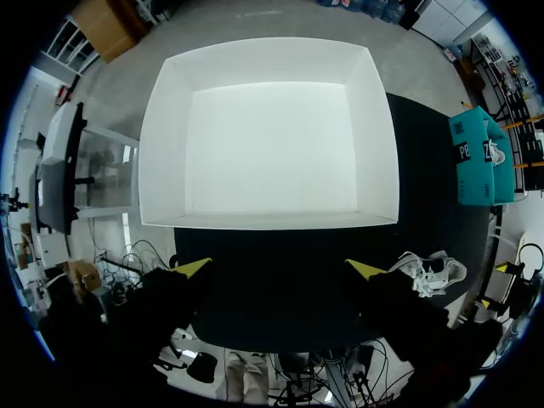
From where the picture was taken, the surface at x=310, y=168 is about 14 inches away.
The photo places the surface at x=233, y=100 at a depth of 14 inches.
From the camera's viewpoint, the farther of the surface at x=341, y=59 and the surface at x=223, y=337 is the surface at x=223, y=337.
The z-distance from the camera to the surface at x=338, y=297 is 14 inches.
Of the surface at x=176, y=334 and the surface at x=229, y=337, the more distant from the viewpoint is the surface at x=176, y=334.
The 3D distance between the surface at x=223, y=337 and the surface at x=310, y=168 comes to 19 inches.
